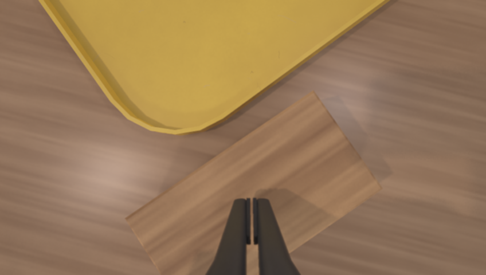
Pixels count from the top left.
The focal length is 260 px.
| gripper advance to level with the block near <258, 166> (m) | 0.018 |
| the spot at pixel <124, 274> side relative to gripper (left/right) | left |
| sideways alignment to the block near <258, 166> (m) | 0.003 to the right |
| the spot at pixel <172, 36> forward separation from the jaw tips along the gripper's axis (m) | 0.091 |
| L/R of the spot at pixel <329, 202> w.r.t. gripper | right |
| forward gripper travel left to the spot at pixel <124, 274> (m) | 0.007 |
